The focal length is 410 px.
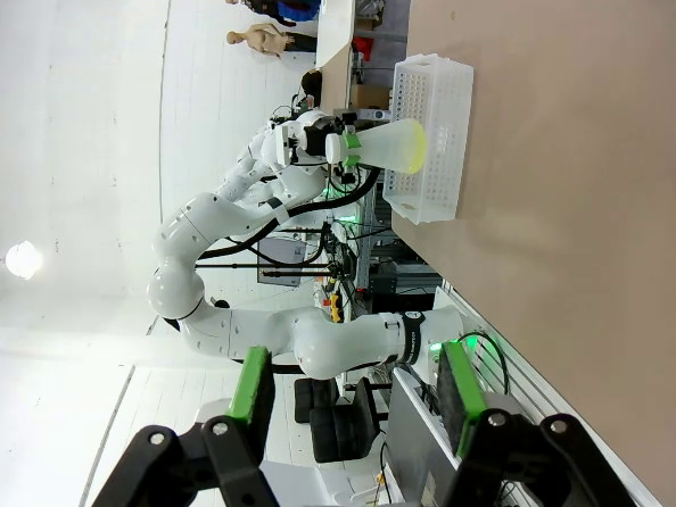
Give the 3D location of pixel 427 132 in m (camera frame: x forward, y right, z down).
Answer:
(0.630, 0.143, -0.194)

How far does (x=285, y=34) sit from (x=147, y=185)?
83.85 inches

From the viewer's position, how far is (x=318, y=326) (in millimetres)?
851

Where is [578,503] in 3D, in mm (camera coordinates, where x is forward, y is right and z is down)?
(72, 57, 59)

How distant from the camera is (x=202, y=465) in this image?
9.8 cm

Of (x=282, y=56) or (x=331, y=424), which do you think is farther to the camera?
(x=282, y=56)

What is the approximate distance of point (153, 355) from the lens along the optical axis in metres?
3.71

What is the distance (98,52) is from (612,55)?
458.7 centimetres

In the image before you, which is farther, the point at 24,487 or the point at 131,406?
the point at 131,406

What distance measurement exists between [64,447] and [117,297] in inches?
87.59

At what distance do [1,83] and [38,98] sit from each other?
1.893 ft

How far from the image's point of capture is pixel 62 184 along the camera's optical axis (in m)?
3.78

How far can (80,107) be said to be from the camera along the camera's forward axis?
3.58m

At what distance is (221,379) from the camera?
3576mm

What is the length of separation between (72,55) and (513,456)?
4.84 m

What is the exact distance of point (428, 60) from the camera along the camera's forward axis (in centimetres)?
62.8

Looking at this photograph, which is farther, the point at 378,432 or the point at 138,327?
the point at 138,327

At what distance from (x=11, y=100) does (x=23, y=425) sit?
11.026 feet

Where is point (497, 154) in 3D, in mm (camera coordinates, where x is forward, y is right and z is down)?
(562, 234, -146)

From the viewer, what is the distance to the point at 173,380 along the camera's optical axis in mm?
3449

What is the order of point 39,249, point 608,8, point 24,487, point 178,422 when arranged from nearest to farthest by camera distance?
point 608,8
point 24,487
point 178,422
point 39,249

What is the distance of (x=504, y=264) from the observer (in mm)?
548

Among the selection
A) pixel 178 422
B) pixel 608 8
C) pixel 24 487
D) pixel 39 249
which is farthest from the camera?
pixel 39 249
